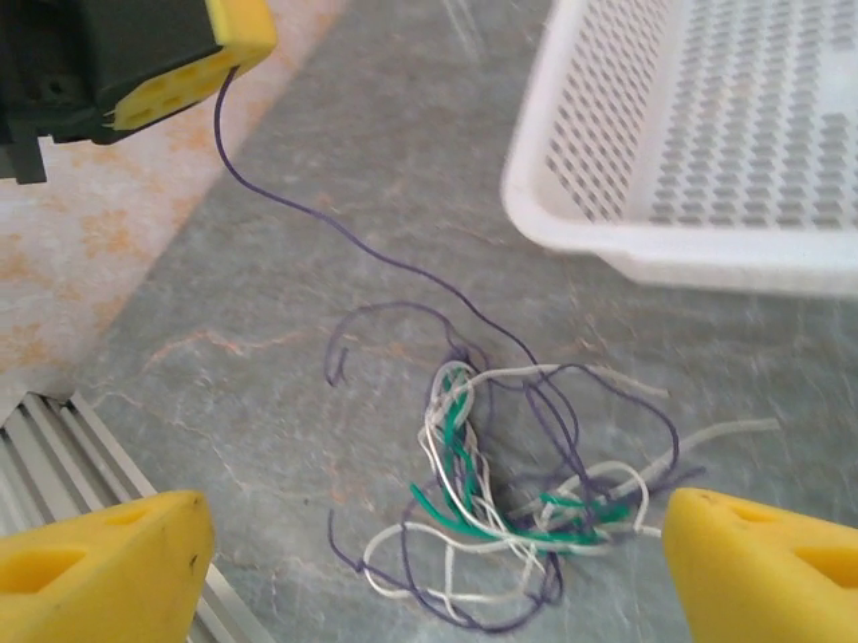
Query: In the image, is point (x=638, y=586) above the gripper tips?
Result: no
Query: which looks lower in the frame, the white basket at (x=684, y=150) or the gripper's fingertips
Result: the gripper's fingertips
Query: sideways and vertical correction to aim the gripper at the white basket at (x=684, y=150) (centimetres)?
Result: right 15.2; up 2.5
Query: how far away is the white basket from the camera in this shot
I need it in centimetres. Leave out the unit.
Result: 31.7
